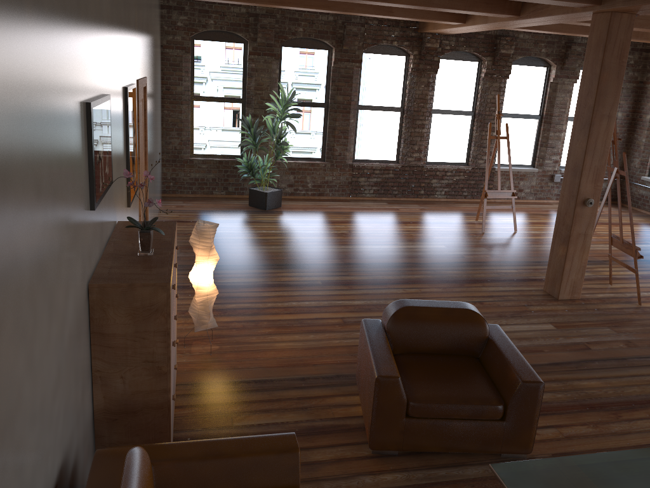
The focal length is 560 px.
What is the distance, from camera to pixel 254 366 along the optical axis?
450 centimetres

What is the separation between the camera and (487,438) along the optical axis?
3547 mm

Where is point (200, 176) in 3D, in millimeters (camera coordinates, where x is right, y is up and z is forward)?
(-2188, 734, 9915)

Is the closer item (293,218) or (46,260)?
(46,260)

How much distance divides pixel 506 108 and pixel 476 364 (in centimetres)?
817

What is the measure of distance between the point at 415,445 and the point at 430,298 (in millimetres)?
2716

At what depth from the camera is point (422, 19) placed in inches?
320

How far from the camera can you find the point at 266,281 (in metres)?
6.29

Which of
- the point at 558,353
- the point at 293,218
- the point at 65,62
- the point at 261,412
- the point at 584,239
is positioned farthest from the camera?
the point at 293,218

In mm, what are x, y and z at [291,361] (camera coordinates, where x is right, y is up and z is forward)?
(-279, -1181, 4620)

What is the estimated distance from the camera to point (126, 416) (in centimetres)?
307

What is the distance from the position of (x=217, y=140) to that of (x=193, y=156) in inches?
20.2

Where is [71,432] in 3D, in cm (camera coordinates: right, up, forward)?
(-112, -95, 248)

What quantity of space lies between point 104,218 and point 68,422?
1304 millimetres

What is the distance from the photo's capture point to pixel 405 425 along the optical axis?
350 cm

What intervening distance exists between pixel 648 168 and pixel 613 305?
6.29 metres

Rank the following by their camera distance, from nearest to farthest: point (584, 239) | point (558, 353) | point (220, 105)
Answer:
point (558, 353), point (584, 239), point (220, 105)

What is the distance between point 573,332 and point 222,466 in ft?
13.6

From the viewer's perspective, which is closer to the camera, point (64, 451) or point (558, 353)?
point (64, 451)

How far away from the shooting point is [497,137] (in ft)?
29.6

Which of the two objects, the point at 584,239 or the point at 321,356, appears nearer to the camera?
the point at 321,356

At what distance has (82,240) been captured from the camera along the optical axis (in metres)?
2.69

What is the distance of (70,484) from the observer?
2476 millimetres
